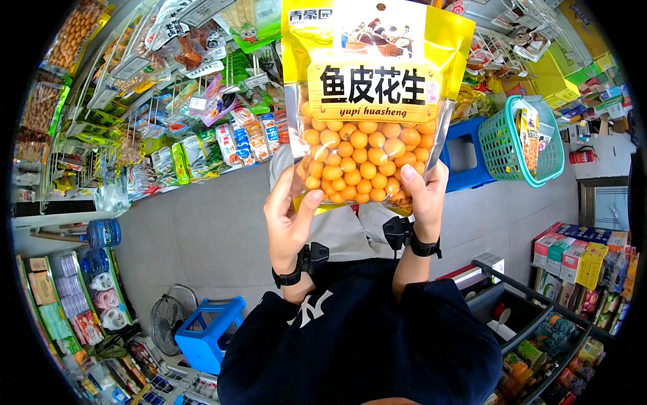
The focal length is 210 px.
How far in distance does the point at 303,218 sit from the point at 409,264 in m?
0.229

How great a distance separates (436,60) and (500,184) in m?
1.480

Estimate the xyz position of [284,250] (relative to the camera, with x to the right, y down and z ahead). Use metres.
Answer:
(-0.055, 0.063, 0.249)

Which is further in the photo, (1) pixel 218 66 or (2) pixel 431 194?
(1) pixel 218 66

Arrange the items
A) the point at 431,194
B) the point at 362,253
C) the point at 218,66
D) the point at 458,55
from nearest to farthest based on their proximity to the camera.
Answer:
1. the point at 458,55
2. the point at 431,194
3. the point at 218,66
4. the point at 362,253

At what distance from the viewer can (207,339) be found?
741 millimetres

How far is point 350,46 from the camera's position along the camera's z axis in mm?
131

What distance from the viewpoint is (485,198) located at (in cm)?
108.5

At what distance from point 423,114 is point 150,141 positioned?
1407mm

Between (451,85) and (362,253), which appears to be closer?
(451,85)

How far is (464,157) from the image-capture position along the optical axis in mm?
1086

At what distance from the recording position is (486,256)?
1069 mm

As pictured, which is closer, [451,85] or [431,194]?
[451,85]

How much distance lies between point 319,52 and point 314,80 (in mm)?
24

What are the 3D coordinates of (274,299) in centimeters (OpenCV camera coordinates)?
(-10.9, 20.4, 38.2)

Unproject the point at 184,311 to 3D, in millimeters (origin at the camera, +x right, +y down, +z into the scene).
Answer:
(-1081, 837, 1107)

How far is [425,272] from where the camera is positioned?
338mm

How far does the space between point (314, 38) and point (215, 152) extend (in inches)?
35.83

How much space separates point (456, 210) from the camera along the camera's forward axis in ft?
3.591

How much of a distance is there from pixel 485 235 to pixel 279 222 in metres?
1.464

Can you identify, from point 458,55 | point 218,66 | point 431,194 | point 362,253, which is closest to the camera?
point 458,55

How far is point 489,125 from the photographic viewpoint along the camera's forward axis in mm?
554

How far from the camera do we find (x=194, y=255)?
46.64 inches
